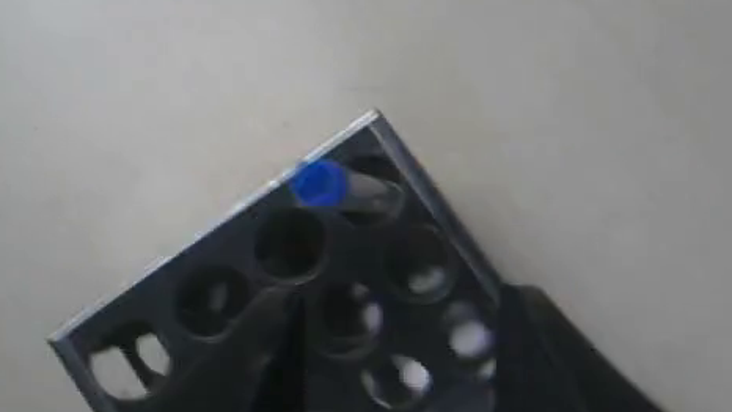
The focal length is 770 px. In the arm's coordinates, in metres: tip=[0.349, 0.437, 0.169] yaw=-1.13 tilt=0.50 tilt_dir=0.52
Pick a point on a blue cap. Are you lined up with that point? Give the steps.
Blue cap: pixel (319, 184)
Where the gripper would land: (410, 300)
Gap right in the image ≈ -0.022 m
Gap up in the image ≈ 0.029 m
Image right, in the arm's axes = (cos(yaw), sin(yaw)) = (cos(-1.13), sin(-1.13)) = (0.427, -0.904)
Image up, in the arm's axes = (-sin(yaw), cos(yaw)) = (0.904, 0.427)
Move = gap right · image right + gap up · image up = -0.022 · (0.427, -0.904) + 0.029 · (0.904, 0.427) = (0.017, 0.032) m
Target = tip + move = (0.349, 0.437) + (0.017, 0.032) = (0.366, 0.469) m
Distance to move = √(0.017² + 0.032²) = 0.036 m
Lined up (within 0.02 m)? 0.036 ≥ 0.02, so no
